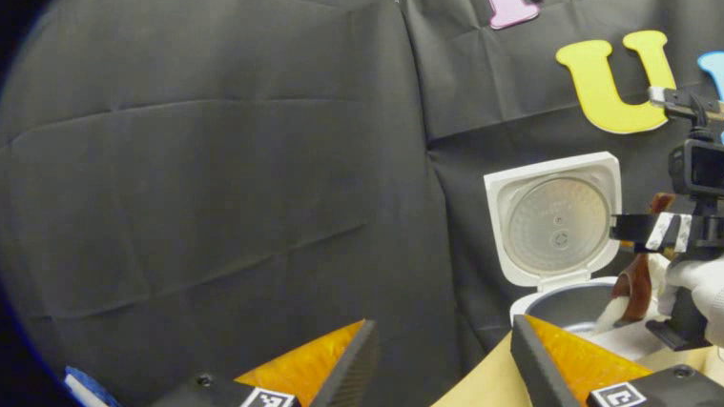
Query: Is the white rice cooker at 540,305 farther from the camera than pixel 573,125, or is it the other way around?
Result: pixel 573,125
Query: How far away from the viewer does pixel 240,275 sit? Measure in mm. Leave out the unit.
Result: 675
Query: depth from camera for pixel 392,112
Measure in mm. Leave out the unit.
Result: 997
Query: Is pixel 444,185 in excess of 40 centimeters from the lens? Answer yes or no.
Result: Yes
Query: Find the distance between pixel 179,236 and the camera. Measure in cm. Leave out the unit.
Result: 59.8
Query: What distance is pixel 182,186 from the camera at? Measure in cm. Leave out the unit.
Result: 61.3
